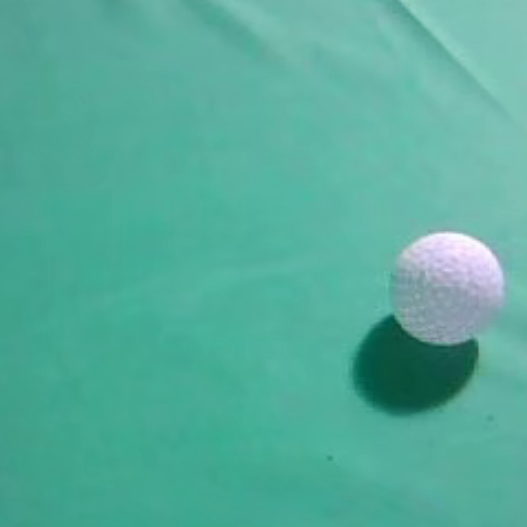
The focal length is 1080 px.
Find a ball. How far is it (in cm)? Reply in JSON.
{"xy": [450, 283], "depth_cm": 37.5}
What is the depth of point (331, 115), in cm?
50.9
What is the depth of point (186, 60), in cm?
54.8
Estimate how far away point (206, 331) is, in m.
0.412
